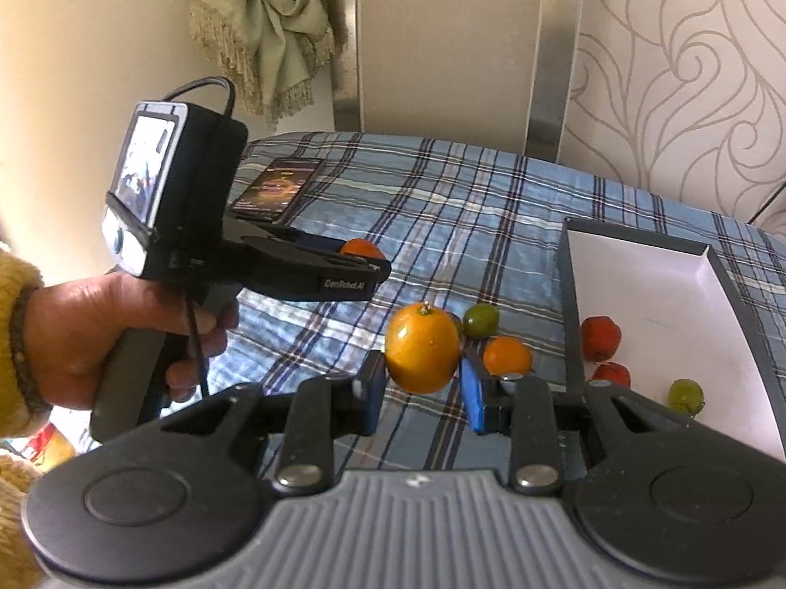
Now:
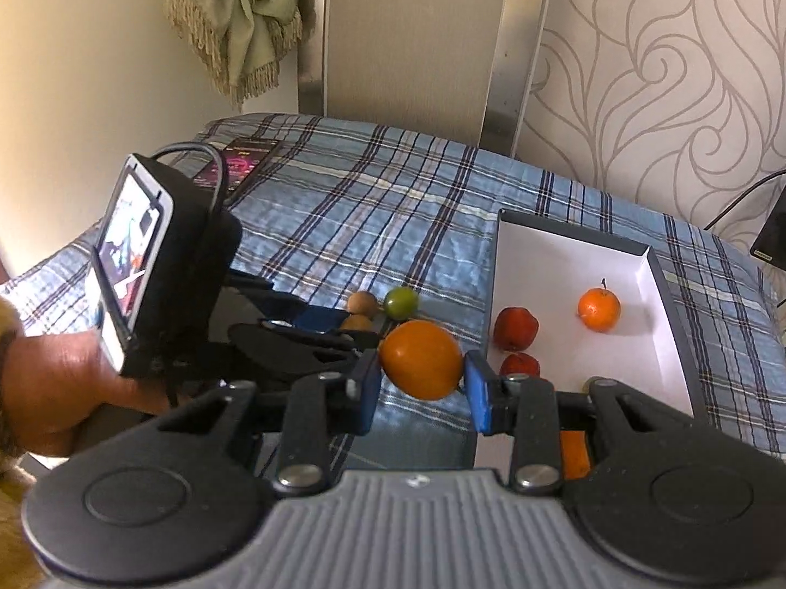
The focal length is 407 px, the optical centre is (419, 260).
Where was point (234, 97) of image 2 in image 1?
[268, 117]
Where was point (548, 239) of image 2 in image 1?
[614, 245]
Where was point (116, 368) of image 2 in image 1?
moved
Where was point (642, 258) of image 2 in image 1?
[703, 257]
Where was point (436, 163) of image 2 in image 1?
[489, 174]
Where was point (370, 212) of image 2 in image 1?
[430, 227]
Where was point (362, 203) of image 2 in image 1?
[420, 219]
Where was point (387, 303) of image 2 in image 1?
[467, 322]
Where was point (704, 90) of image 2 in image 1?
[738, 85]
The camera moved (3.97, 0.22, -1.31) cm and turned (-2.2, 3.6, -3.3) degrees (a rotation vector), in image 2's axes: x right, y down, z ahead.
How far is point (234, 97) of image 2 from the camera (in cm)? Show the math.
Same point in image 1: (268, 117)
Lens distortion: too large to triangulate
Depth by eye ≈ 57.6 cm
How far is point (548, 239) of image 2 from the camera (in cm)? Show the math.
Same point in image 1: (614, 245)
Lens distortion: too large to triangulate
Depth by eye ≈ 39.5 cm
